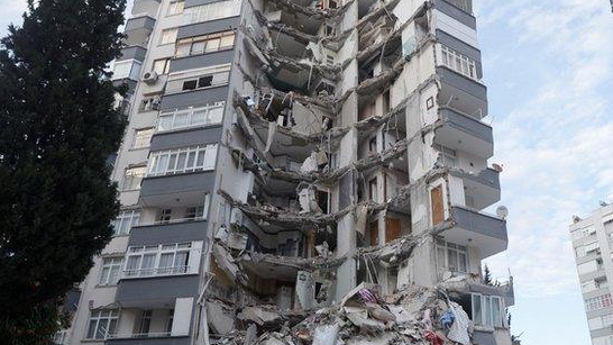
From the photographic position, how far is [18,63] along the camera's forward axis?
54.2 ft

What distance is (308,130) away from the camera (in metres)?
34.0

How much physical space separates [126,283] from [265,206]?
8844mm

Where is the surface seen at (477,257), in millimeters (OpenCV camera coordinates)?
(8362, 4158, 24165)

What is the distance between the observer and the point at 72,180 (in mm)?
15000

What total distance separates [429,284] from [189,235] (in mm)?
11931

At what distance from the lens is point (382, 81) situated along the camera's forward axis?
31565 millimetres

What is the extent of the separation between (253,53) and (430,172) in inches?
596

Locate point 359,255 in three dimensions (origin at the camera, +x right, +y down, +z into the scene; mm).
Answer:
(2884, 4364, 26865)

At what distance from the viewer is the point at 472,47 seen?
28923 millimetres

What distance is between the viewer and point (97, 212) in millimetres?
15303

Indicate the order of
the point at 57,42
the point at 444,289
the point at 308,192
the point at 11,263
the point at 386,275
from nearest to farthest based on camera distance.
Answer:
the point at 11,263 < the point at 57,42 < the point at 444,289 < the point at 386,275 < the point at 308,192

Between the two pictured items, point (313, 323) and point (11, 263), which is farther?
point (313, 323)

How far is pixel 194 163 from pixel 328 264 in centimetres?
899

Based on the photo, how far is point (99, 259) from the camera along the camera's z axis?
2957 cm

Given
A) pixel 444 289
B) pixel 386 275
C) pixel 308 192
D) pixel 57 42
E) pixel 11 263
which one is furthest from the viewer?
pixel 308 192

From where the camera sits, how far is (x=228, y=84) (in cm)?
3072

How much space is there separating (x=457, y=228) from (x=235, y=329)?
11.9 metres

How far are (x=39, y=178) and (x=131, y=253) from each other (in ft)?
43.9

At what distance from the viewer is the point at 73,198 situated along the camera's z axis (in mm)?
14997

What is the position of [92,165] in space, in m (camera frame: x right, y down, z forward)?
(-6.05, -0.18, 15.91)

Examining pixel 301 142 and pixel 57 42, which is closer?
pixel 57 42

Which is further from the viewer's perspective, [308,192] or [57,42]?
[308,192]
